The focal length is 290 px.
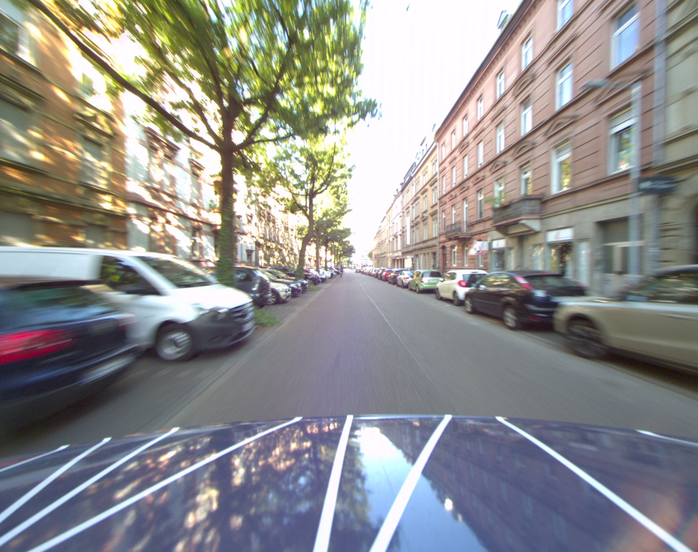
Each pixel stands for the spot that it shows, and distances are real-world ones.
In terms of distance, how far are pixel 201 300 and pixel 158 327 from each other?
2.57ft

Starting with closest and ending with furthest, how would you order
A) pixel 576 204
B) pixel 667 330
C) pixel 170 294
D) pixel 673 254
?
pixel 667 330, pixel 170 294, pixel 673 254, pixel 576 204

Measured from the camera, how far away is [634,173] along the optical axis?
9.11m

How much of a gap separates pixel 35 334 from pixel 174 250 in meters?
16.4

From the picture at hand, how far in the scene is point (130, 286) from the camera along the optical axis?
4.79m

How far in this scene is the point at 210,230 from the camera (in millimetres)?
21763

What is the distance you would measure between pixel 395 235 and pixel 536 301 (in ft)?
169

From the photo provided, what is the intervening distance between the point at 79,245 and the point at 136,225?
3129 mm

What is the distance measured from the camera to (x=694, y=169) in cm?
778

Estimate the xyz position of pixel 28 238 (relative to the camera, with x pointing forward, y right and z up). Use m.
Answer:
(9.65, -10.59, 1.23)

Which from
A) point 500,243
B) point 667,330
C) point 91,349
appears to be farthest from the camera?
point 500,243

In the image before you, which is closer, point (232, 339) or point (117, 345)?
point (117, 345)

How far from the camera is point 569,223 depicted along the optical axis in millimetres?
12306

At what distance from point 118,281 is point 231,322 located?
7.15ft

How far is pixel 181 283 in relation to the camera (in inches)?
209

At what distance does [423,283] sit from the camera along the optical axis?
681 inches

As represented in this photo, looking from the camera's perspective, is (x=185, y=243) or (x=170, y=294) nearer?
(x=170, y=294)

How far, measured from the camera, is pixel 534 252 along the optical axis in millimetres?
14861

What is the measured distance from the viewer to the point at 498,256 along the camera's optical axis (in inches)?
750

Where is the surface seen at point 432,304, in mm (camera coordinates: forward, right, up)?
(13604, 3911, -1299)

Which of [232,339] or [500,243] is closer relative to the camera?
[232,339]

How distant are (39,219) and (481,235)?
75.1 ft

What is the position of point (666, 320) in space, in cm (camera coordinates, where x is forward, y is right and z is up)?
(377, 414, -58)
